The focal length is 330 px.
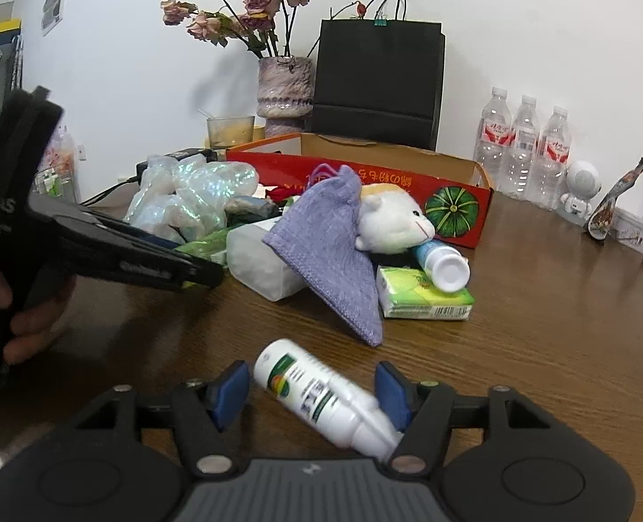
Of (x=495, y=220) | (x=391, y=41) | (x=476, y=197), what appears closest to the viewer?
(x=476, y=197)

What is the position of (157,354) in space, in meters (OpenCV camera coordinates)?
(-0.103, 0.057, 0.183)

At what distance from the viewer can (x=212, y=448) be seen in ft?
0.189

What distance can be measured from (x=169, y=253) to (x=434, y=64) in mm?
571

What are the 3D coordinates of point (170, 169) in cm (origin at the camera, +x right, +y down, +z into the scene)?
(-14.9, -9.4, 29.9)

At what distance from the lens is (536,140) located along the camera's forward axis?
1.750 feet

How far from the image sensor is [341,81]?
0.601 meters

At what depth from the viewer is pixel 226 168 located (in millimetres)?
296

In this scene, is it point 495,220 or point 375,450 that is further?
point 495,220

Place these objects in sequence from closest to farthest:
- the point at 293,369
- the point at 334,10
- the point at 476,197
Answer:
the point at 293,369, the point at 476,197, the point at 334,10

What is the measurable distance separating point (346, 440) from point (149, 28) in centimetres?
133.3

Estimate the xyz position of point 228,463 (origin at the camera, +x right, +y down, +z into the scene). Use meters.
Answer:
(-0.018, 0.038, 0.053)

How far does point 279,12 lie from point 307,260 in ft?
2.218

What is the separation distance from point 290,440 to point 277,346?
0.048m

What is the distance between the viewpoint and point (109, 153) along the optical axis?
118.8cm

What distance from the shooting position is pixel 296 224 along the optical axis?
7.78 inches

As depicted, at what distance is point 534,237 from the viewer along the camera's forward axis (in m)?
0.413

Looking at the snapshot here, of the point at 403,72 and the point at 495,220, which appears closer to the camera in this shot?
the point at 495,220

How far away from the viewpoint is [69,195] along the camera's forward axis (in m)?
1.427

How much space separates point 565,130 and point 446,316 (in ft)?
1.922

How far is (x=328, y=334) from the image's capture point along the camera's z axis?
0.212 metres

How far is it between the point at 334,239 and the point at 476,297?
135 mm

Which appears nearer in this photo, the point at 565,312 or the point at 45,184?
the point at 565,312
